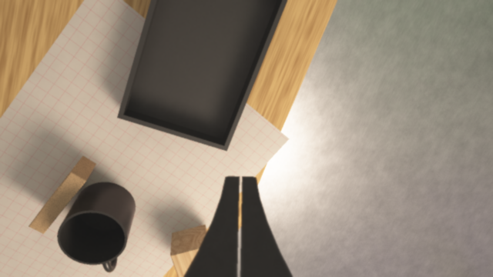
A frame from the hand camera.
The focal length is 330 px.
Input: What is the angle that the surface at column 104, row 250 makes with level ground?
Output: ~90 degrees
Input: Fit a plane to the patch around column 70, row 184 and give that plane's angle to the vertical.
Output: ~90 degrees
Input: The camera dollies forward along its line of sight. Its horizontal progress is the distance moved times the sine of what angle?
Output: ~23 degrees
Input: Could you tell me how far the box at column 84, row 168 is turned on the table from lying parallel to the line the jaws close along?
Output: ~50 degrees
